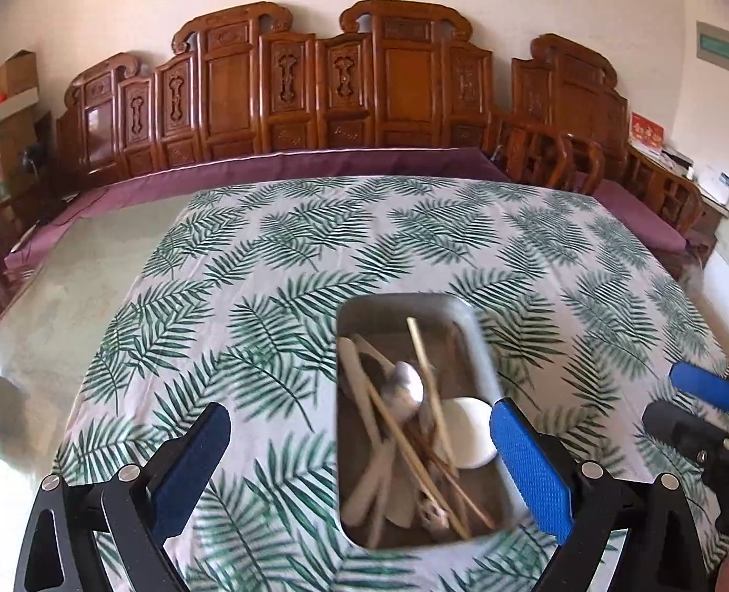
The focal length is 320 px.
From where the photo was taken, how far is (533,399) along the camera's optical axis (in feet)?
0.873

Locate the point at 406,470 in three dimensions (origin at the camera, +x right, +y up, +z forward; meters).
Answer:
(0.030, -0.124, 0.206)

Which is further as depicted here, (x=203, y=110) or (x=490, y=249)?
(x=203, y=110)

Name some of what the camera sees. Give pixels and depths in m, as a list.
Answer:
- white ceramic spoon (467, 428): 0.225 m
- grey metal tray (477, 344): 0.263 m
- metal spoon (406, 380): 0.238 m
- wooden chair (562, 160): 0.689 m
- tablecloth (309, 249): 0.436 m
- carved wooden bench (309, 91): 1.053 m

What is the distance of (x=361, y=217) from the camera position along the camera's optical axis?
1.645 feet

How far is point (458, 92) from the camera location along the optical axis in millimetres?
1068

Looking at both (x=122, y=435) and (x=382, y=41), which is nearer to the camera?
(x=122, y=435)

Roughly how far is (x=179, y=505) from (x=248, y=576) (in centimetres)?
16.4

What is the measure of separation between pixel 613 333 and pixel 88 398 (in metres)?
0.633

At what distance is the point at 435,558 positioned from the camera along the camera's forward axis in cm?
16.8

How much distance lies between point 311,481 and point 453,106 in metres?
1.320

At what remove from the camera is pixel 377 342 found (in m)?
0.312

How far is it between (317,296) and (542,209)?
49.4 cm

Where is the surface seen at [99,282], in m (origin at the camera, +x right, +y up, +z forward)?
(-0.426, 0.028, 0.393)

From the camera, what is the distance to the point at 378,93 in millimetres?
1071

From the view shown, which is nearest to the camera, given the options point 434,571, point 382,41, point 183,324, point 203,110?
point 434,571

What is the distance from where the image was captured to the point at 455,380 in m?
0.282

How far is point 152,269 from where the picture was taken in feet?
1.344
